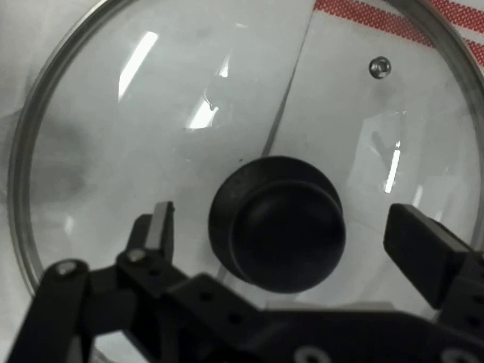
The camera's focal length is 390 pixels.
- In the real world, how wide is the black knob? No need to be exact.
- 60 mm
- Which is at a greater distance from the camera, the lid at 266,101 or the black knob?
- the lid
